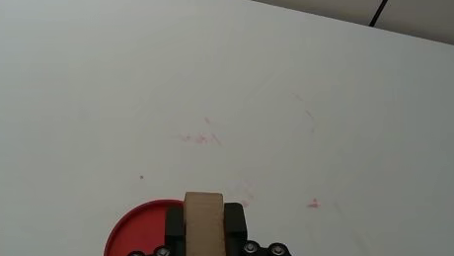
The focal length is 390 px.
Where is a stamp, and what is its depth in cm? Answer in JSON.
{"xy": [203, 240], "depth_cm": 15.6}
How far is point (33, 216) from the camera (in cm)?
21.0
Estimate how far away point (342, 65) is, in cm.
32.0
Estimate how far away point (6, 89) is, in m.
0.267
